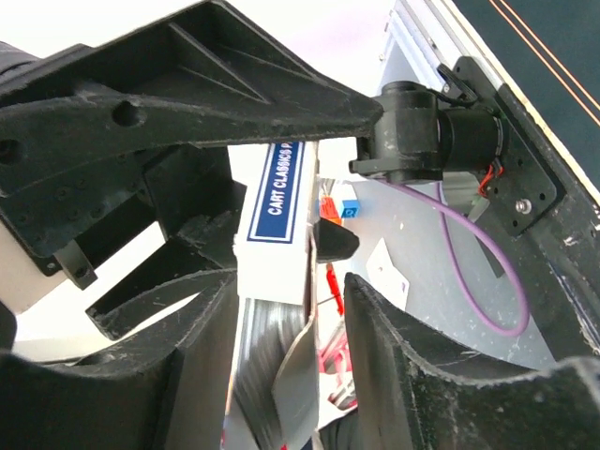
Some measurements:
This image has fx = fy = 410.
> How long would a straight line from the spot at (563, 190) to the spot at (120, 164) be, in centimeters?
34.4
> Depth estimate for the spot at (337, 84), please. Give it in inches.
5.7
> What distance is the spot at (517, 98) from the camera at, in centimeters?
38.6
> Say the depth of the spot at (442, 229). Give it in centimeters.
50.5
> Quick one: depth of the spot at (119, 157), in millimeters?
155
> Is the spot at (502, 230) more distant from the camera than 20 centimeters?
Yes
